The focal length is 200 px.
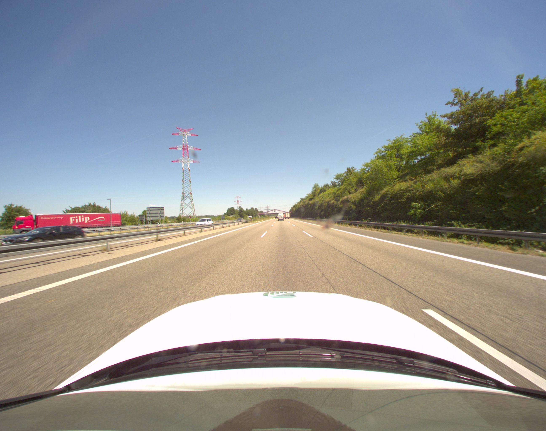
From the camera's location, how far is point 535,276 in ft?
16.4

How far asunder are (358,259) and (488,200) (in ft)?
38.3

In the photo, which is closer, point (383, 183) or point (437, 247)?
point (437, 247)

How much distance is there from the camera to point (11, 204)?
173 ft

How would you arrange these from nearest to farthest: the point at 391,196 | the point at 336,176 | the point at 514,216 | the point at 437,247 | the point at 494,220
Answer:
the point at 437,247
the point at 514,216
the point at 494,220
the point at 391,196
the point at 336,176

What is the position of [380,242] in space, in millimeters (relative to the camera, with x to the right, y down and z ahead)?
(5715, 1546, 11271)

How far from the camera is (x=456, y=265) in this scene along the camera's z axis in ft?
19.5

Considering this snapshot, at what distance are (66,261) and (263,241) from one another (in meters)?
8.59

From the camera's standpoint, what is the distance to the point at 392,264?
247 inches

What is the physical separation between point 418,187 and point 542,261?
46.6 feet

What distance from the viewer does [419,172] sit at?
2277 centimetres

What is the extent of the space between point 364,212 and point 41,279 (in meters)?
31.6

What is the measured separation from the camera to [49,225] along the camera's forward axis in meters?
41.9

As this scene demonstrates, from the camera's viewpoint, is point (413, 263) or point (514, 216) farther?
point (514, 216)

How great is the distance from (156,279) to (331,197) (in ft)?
190

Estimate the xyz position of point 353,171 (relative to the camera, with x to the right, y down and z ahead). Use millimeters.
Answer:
(18218, -9991, 48207)

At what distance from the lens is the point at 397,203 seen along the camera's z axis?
22.1 metres

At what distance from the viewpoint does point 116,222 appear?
168 feet

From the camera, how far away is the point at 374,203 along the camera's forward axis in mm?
27577

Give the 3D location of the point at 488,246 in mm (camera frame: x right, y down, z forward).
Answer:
(9459, 1399, 9120)

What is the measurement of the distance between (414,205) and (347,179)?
1311 inches

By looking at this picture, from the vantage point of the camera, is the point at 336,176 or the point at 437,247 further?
the point at 336,176

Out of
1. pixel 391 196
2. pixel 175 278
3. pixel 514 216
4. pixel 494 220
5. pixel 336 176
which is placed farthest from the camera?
pixel 336 176
